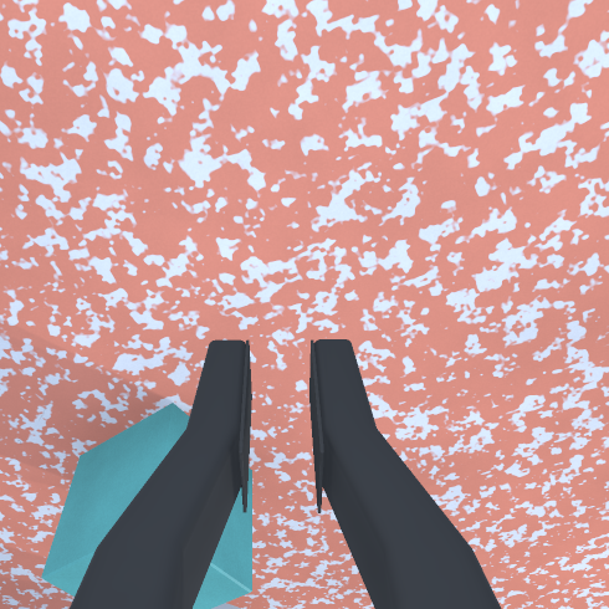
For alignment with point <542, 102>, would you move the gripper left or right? Pretty sure it's right.
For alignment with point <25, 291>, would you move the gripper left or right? Pretty sure it's left.
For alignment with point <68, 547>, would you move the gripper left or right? Pretty sure it's left.
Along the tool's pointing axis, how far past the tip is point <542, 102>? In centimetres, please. 7.6 cm forward.
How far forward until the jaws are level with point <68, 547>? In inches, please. That'd be 0.8 in.
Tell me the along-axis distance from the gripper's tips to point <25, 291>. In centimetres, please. Looks like 7.0 cm.
